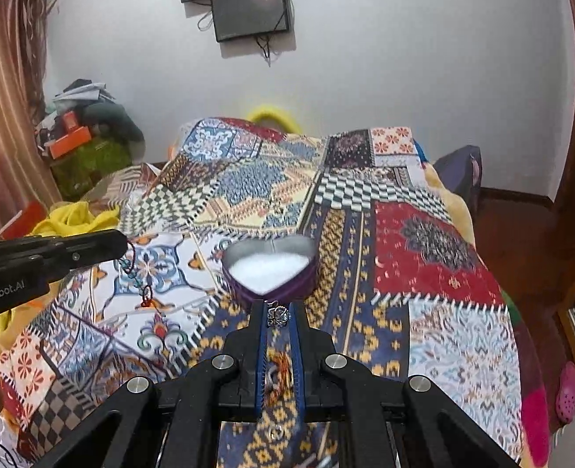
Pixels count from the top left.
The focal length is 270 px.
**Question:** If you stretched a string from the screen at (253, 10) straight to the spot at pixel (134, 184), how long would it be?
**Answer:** around 104.7 cm

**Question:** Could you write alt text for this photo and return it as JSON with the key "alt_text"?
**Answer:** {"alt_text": "Black gripper above a patchwork-patterned cover with a purple heart-shaped container on it, in a room with a grey wall."}

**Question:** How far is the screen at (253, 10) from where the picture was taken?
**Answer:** around 102.9 cm

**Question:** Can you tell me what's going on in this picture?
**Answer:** A black gripper reaches over a bed or similar surface covered with colourful patchwork-style fabric, where a purple heart-shaped container sits, with a grey wall and assorted belongings behind it.

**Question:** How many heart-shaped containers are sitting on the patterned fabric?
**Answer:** Just one

